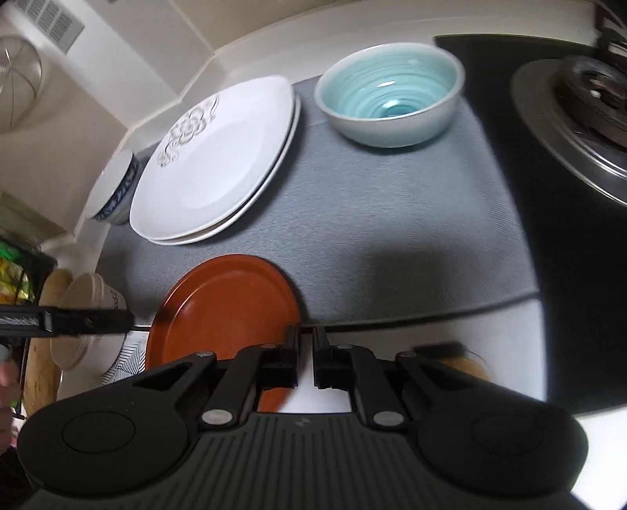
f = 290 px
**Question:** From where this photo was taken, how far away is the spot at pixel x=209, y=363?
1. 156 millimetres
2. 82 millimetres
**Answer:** 2. 82 millimetres

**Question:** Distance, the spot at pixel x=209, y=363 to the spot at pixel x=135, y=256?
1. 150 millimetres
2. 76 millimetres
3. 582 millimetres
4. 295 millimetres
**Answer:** 4. 295 millimetres

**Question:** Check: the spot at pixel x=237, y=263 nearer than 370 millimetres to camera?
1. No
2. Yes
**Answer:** 2. Yes

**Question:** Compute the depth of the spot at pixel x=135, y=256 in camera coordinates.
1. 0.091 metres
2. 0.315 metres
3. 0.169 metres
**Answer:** 2. 0.315 metres

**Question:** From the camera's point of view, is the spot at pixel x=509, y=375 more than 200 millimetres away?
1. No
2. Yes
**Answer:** 1. No

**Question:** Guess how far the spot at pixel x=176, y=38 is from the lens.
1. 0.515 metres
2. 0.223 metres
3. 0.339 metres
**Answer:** 3. 0.339 metres

